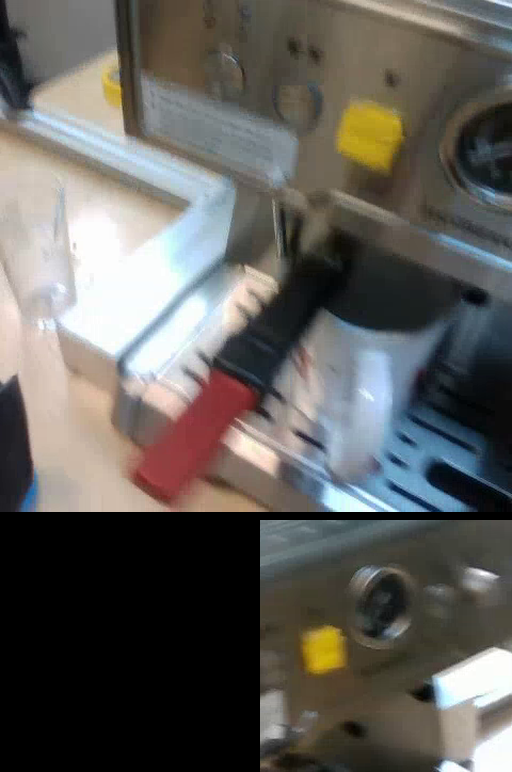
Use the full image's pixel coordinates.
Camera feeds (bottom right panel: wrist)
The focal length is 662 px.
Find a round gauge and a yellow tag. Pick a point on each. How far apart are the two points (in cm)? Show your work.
Round gauge: pixel (382, 604), depth ≈ 35.0 cm
Yellow tag: pixel (323, 647), depth ≈ 33.2 cm
Difference across the image ≈ 3.9 cm
Depth difference = 35.0 − 33.2 = 1.8 cm
Straight-line distance = √(difference across the image² + depth difference²) = √(3.9² + 1.8²) = 4.3 cm
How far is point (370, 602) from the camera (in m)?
0.34
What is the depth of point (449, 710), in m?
0.65
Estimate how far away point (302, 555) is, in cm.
30.9
